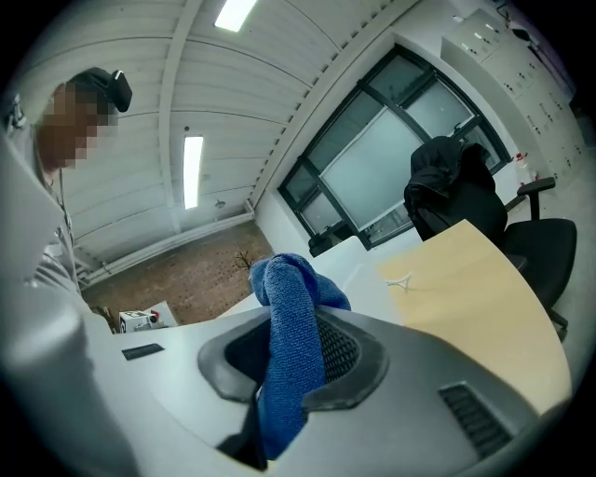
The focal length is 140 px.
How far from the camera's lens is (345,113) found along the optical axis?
187.2 centimetres

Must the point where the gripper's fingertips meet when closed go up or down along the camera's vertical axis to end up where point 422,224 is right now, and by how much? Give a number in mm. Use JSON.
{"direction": "up", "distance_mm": 113}

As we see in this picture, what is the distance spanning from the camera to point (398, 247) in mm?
1912

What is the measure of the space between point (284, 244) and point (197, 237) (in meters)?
1.996

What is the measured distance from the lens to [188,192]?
1.628 m

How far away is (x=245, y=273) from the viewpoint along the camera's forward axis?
3.084 m

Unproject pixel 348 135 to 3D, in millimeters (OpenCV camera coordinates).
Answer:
(924, -1706, 2020)

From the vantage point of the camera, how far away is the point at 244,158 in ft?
7.402

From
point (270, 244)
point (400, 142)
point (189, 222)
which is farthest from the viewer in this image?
point (270, 244)

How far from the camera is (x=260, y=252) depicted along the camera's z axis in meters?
3.540

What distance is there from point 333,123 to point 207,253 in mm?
3616

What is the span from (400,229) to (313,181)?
1851 millimetres

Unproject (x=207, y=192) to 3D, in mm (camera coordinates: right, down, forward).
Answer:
(-1656, -828, 2379)

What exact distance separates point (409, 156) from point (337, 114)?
4.448ft

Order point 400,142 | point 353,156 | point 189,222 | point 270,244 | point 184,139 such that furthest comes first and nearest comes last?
point 270,244
point 189,222
point 353,156
point 400,142
point 184,139

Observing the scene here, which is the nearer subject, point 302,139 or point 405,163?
point 405,163

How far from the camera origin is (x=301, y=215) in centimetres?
316.1

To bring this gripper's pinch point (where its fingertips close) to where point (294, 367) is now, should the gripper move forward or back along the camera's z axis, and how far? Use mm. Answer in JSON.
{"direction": "back", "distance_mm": 44}

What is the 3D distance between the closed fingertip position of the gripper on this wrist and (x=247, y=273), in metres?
3.287

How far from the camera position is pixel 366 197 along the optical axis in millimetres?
2174

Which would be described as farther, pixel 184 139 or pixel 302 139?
pixel 302 139

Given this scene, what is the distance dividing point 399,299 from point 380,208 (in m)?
2.152

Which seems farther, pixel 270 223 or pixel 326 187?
pixel 270 223

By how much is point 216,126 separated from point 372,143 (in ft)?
7.347

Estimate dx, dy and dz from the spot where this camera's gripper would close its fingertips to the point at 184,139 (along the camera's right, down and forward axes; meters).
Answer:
(-1.077, -1.011, 0.917)

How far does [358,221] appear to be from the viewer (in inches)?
94.03

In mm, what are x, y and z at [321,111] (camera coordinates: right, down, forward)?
(433, -1970, 1786)
